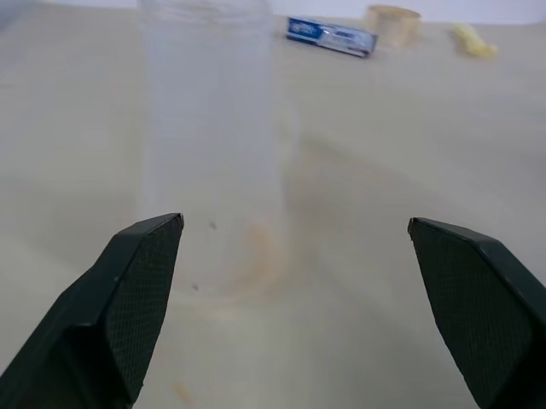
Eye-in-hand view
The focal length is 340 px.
Estimate the true distance between the point at (444, 280) and the point at (438, 324). Answer: Roughly 0.4 inches
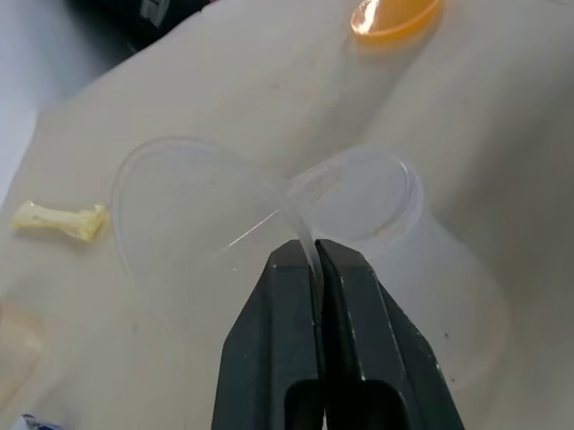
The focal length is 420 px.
Estimate the true distance between the point at (418, 6) and the point at (365, 2). Answer: Roughly 2.9 inches
